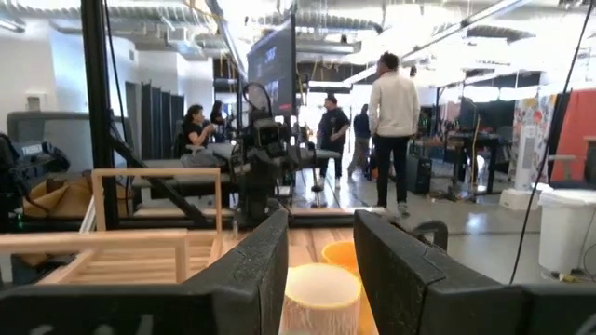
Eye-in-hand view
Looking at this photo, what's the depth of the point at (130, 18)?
roughly 4.256 m

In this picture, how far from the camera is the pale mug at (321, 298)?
roughly 0.288 m

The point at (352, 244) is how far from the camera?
roughly 0.449 m

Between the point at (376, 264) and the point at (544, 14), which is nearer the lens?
the point at (376, 264)

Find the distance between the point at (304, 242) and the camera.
roughly 0.683 m

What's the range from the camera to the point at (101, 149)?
roughly 0.662 m

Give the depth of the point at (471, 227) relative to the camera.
roughly 3.649 m

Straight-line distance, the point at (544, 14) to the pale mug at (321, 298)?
roughly 5.973 m

